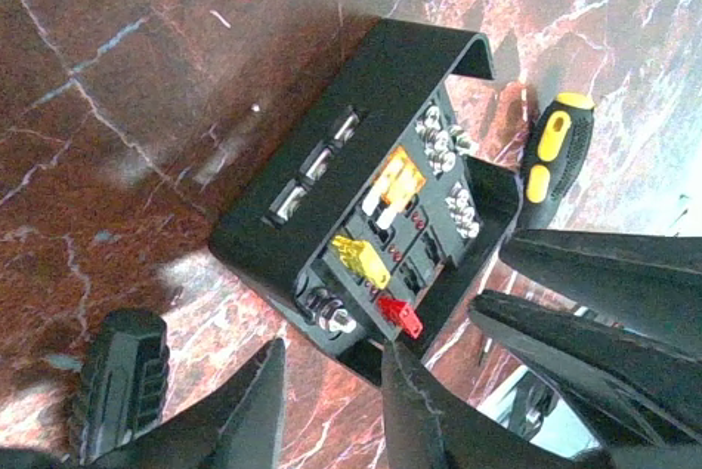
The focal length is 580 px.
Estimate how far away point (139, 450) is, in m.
0.079
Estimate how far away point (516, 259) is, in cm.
13.6
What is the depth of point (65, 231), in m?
0.121
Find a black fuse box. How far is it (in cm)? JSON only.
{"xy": [368, 227], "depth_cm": 15.8}
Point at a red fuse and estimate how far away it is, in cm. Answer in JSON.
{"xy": [398, 311], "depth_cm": 17.8}
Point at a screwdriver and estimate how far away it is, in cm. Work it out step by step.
Pixel: (559, 142)
Endpoints: (525, 152), (580, 171)
Apparent size = √((580 − 525)² + (171 − 152)²) = 58 px
Real size ≈ 2.6 cm
Distance = focal length × real size ÷ apparent size = 580 × 2.6 ÷ 58 = 26.0 cm
